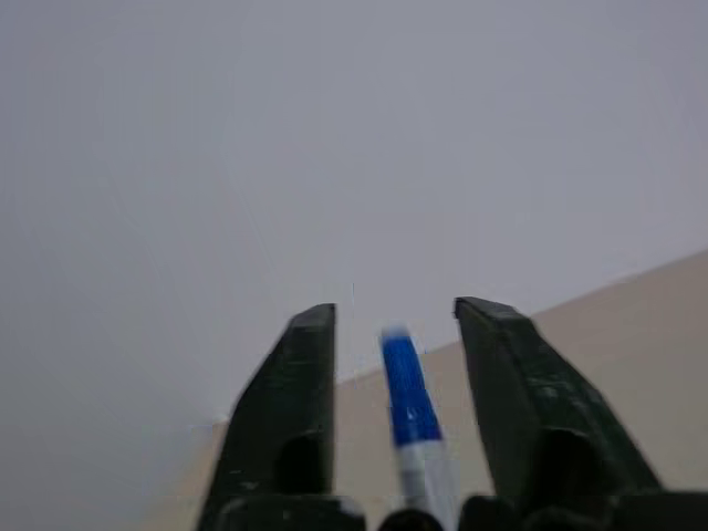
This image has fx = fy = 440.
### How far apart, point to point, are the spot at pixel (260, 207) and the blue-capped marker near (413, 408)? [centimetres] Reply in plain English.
Roughly 53.4 centimetres in a straight line.

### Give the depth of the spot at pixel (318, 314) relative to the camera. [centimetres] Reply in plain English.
The depth is 9.4 centimetres.

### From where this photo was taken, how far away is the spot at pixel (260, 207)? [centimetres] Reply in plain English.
Somewhere near 60.2 centimetres.

